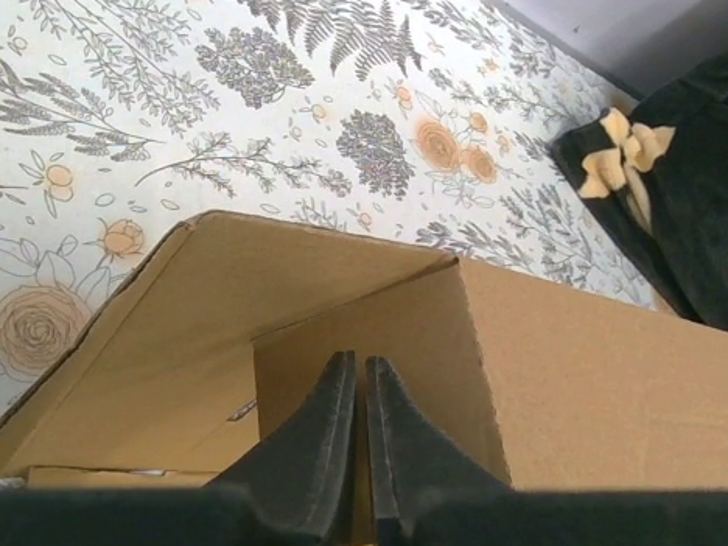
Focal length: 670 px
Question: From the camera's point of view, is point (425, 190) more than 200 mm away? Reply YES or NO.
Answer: YES

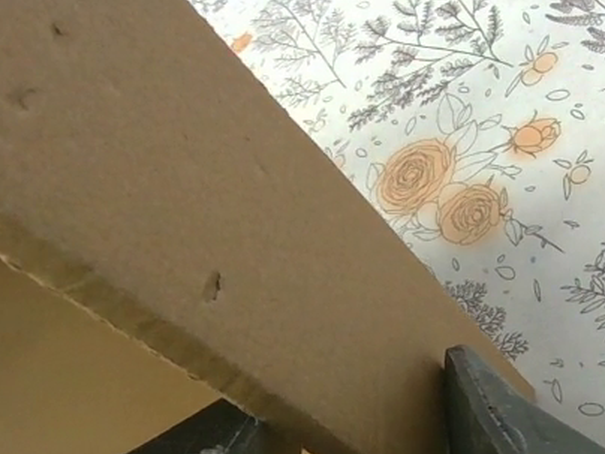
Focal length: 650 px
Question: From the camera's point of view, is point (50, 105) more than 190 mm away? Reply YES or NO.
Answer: NO

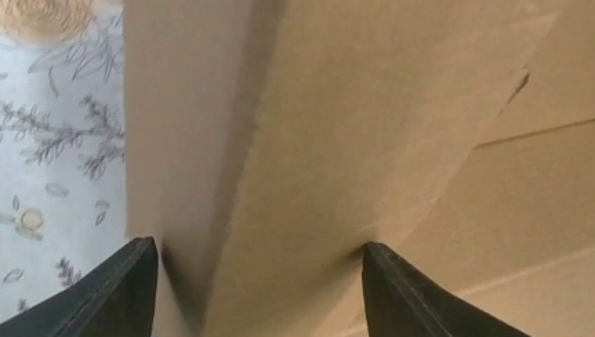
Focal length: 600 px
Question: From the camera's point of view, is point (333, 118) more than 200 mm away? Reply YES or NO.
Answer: NO

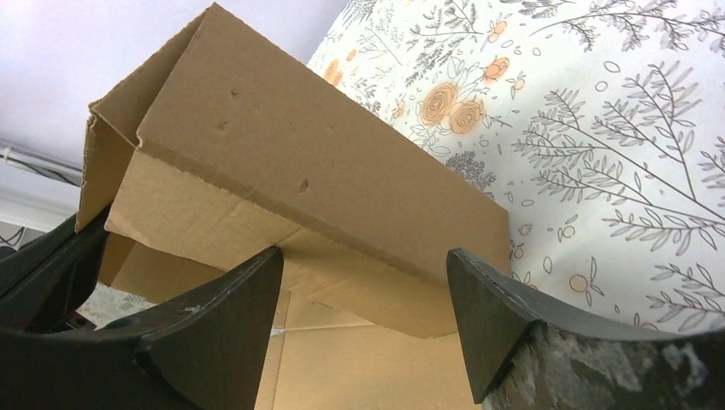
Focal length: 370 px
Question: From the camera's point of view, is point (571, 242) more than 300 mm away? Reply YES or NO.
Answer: NO

